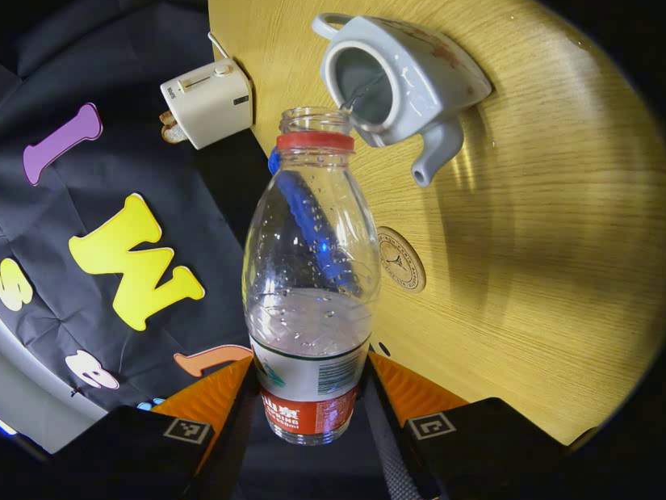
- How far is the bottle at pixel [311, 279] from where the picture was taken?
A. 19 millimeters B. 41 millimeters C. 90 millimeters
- C. 90 millimeters
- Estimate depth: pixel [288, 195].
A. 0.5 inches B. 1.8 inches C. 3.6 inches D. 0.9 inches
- C. 3.6 inches
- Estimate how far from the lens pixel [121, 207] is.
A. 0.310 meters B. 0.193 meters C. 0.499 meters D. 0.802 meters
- C. 0.499 meters
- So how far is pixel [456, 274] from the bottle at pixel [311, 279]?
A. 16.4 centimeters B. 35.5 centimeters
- A. 16.4 centimeters
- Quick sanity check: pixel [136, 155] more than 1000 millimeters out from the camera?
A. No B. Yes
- A. No
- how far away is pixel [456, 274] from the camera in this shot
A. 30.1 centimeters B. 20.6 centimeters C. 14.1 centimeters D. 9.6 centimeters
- B. 20.6 centimeters
